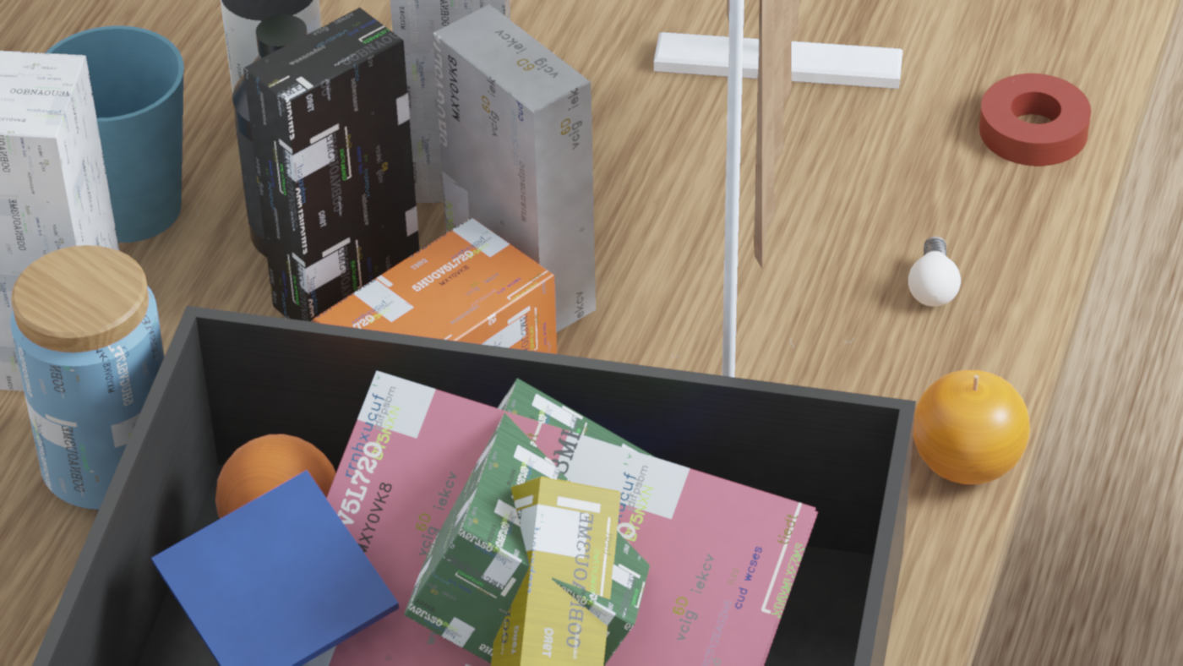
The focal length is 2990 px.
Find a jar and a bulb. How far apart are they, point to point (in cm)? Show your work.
Jar: pixel (84, 363), depth ≈ 160.3 cm
Bulb: pixel (934, 275), depth ≈ 177.7 cm
Offset across the image ≈ 47.8 cm
Depth offset = 177.7 - 160.3 = 17.4 cm
Straight-line distance = √(offset across the image² + depth offset²) = √(47.8² + 17.4²) = 50.9 cm
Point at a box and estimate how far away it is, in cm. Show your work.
Pixel: (333, 162)
Edge pixels: (257, 174), (411, 155)
Size in pixels = √((411 - 257)² + (174 - 155)²) = 155 px
Real size ≈ 9.2 cm
Depth = focal length × real size / size in pixels = 2990 × 9.2 / 155 = 177.5 cm
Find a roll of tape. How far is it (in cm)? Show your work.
Pixel: (1033, 137)
Edge pixels: (980, 113), (1088, 125)
Size in pixels = √((1088 - 980)² + (125 - 113)²) = 109 px
Real size ≈ 6.8 cm
Depth = focal length × real size / size in pixels = 2990 × 6.8 / 109 = 186.5 cm
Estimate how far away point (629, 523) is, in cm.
151.9
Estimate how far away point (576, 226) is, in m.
1.742
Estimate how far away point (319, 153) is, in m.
1.696
